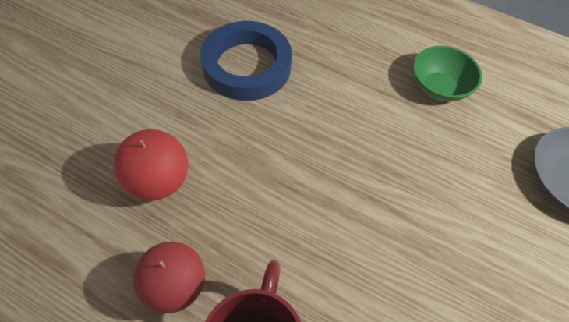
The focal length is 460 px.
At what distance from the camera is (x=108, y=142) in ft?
1.68

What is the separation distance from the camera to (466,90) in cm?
55.1

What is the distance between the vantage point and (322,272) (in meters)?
0.44

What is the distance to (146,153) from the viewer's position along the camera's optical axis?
0.43 meters

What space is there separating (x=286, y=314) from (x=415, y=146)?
0.890ft

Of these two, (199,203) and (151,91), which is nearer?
(199,203)

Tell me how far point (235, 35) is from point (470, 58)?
0.960 ft

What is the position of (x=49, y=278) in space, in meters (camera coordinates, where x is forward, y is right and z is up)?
(0.432, -0.219, -0.110)

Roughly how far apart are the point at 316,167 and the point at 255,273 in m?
0.13

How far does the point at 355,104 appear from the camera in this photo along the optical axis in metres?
0.55

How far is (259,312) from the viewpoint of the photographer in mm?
373

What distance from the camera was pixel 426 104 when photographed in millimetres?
554

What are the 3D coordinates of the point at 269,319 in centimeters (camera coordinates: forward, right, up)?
(38.7, -1.3, -13.4)

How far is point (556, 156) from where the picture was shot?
51.5cm

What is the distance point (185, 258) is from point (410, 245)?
22.2cm

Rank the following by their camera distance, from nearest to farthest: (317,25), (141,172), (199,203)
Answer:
(141,172)
(199,203)
(317,25)

